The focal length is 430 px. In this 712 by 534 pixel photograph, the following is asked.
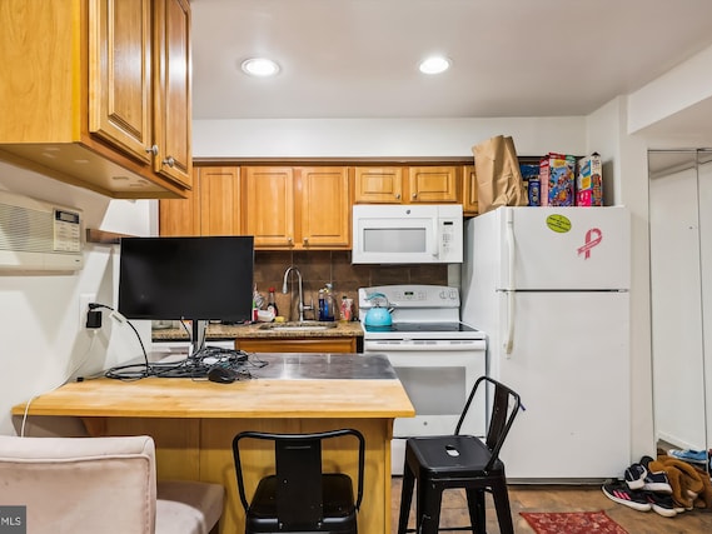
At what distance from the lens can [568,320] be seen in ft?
8.49

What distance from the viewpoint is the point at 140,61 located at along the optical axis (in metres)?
1.27

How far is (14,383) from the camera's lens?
48.0 inches

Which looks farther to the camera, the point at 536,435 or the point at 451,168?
the point at 451,168

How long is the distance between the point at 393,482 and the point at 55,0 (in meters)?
2.69

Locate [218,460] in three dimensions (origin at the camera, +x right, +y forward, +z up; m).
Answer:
(-0.48, 1.48, -0.68)

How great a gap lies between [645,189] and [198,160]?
2.98 metres

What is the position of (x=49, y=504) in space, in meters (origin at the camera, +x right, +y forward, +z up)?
(-0.66, 0.91, -0.51)

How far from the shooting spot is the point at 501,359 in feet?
8.42

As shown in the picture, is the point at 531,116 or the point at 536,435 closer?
the point at 536,435

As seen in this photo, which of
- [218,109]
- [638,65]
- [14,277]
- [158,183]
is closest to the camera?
[14,277]

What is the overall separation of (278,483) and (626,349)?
2.32 m

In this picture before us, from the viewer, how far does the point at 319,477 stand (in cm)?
117

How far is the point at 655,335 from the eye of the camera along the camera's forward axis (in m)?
2.73

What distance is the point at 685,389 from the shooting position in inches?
108

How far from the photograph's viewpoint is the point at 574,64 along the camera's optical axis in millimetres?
2330

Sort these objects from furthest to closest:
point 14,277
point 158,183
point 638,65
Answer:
point 638,65, point 158,183, point 14,277

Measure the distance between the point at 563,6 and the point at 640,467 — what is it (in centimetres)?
249

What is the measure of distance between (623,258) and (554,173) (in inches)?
26.6

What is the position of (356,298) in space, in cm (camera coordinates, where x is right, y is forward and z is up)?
(0, 347, -25)

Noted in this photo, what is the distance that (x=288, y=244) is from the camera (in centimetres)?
314

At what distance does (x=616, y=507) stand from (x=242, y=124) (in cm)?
332

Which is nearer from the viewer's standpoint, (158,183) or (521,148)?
(158,183)
